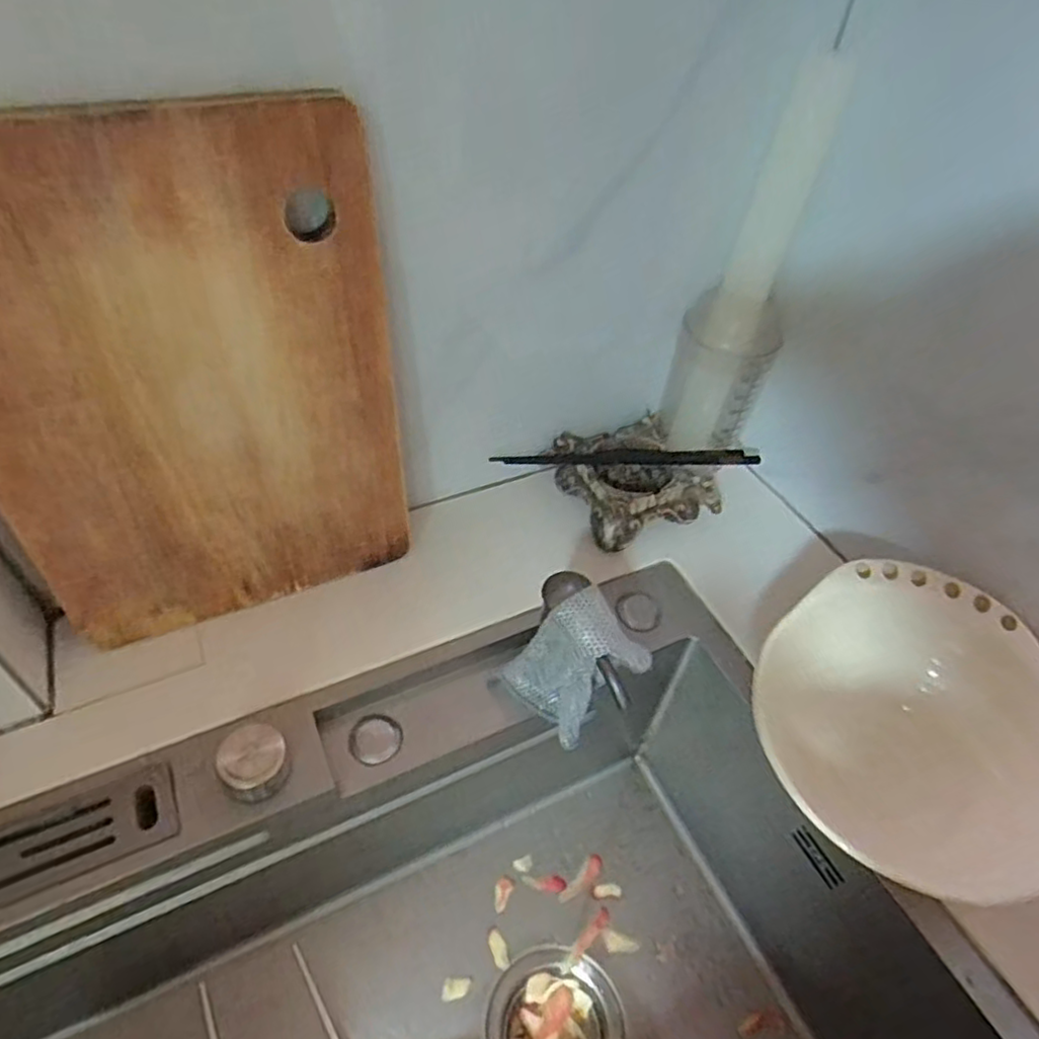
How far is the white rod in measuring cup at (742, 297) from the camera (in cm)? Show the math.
Edges: (804, 65), (698, 449)
Real size ≈ 33.5 cm
Size in pixels = √((804 − 698)² + (449 − 65)²) = 398 px
Focal length ≈ 680 px
Distance = focal length × real size / size in pixels = 680 × 33.5 / 398 = 57.2 cm
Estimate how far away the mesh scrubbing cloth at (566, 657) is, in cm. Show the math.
Edges: (604, 597), (512, 695)
Real size ≈ 10.0 cm
Size in pixels = √((604 − 512)² + (695 − 597)²) = 134 px
Distance = focal length × real size / size in pixels = 680 × 10.0 / 134 = 50.7 cm
